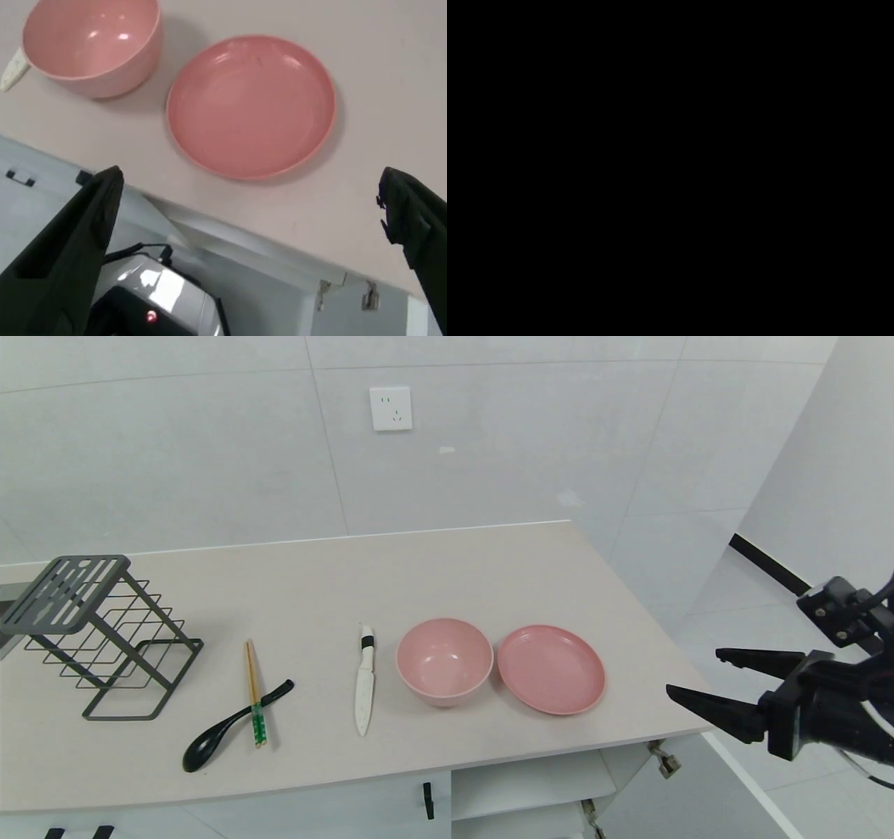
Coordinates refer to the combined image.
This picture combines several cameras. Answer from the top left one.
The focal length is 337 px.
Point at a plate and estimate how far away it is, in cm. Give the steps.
Position in the image: (251, 105)
Edges: (177, 144), (326, 70)
Apparent span = √((326 - 177)² + (144 - 70)²) = 166 px
Real span ≈ 17.0 cm
Depth = focal length × real span / apparent span = 337 × 17.0 / 166 = 34.5 cm
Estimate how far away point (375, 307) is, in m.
0.369
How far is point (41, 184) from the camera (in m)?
1.254
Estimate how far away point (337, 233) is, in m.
0.298
